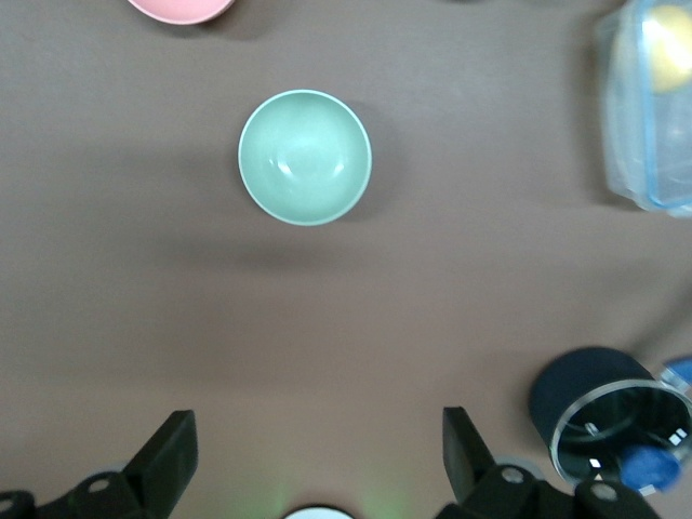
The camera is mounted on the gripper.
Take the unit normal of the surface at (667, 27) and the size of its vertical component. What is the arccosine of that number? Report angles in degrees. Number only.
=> 14
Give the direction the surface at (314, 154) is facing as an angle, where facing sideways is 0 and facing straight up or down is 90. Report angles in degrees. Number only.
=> 88
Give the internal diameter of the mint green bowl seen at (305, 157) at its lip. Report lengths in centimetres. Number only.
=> 12.5
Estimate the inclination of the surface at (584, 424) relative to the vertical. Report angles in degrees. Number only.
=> 71
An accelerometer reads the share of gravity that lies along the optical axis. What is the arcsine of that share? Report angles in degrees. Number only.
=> 71
